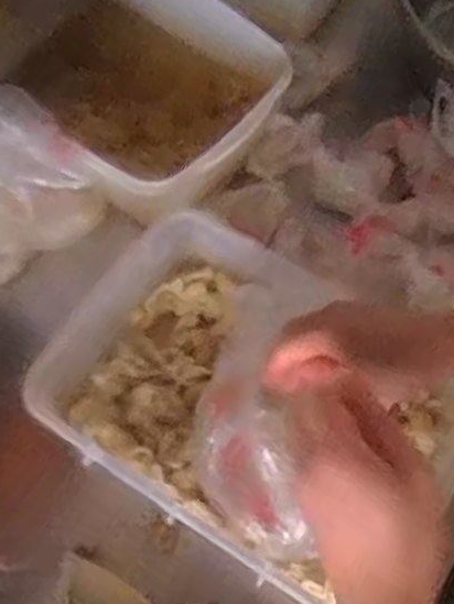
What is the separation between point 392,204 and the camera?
0.691 meters

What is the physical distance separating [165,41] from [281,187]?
22.4cm

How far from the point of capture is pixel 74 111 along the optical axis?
727 millimetres

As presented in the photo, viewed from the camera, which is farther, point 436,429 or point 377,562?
point 436,429

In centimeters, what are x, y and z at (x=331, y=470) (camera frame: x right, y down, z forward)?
(5.6, 8.9, 39.2)

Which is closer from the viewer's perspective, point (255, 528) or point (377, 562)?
point (377, 562)

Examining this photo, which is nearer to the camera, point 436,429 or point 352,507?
point 352,507

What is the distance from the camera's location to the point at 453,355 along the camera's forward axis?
1.521ft

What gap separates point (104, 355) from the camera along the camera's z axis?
64.8 centimetres

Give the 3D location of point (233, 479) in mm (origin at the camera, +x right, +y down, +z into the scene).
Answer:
(5, 121, 515)

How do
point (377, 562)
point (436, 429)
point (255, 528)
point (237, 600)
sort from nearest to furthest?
point (377, 562) < point (255, 528) < point (436, 429) < point (237, 600)

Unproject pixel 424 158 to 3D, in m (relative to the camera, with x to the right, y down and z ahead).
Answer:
(0.193, -0.140, 0.684)

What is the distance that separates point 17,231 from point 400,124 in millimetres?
388

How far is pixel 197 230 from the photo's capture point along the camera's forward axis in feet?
2.073

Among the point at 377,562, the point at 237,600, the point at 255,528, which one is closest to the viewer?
the point at 377,562

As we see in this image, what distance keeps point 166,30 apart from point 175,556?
0.535m

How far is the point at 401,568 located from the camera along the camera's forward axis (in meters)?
0.373

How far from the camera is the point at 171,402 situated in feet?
2.104

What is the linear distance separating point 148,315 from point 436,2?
1.790ft

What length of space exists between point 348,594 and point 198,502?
0.648 ft

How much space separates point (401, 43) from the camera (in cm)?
72.4

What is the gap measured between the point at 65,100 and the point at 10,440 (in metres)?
0.332

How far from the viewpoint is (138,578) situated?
651 mm
